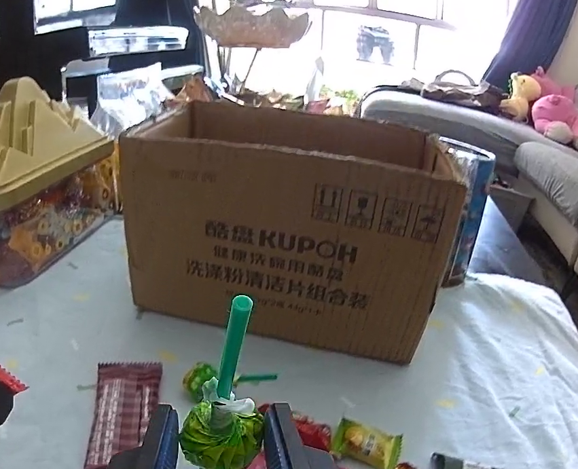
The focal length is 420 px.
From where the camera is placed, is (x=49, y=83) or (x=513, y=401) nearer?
(x=513, y=401)

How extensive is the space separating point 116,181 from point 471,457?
46.8 cm

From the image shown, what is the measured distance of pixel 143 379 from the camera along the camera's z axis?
0.832ft

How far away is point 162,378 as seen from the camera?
265mm

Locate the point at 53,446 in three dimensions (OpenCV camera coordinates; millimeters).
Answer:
(-139, 124, 197)

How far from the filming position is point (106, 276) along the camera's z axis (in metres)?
0.368

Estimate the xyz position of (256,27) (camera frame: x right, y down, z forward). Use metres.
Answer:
(-0.037, -0.311, 0.572)

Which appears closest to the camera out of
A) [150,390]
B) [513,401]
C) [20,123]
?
[150,390]

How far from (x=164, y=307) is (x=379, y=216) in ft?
0.599

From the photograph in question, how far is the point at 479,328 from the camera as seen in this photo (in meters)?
0.355

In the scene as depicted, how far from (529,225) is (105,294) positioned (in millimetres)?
1759

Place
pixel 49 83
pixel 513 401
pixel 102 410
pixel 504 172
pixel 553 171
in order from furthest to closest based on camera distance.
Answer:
pixel 504 172 > pixel 49 83 > pixel 553 171 > pixel 513 401 > pixel 102 410

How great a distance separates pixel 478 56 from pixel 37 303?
414.1 centimetres

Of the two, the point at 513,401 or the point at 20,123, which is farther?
the point at 20,123

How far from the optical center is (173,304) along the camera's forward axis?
0.319 metres

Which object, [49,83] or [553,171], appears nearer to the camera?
[553,171]

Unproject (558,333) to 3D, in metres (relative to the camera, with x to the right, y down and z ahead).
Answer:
(0.282, 0.086, 0.358)

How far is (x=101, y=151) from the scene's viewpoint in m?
0.436

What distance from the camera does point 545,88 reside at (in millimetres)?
2105

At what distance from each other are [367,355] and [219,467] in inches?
8.54

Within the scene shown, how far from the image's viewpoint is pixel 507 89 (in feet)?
7.633

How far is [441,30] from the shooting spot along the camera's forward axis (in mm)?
3533

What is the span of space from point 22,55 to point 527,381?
199.1cm
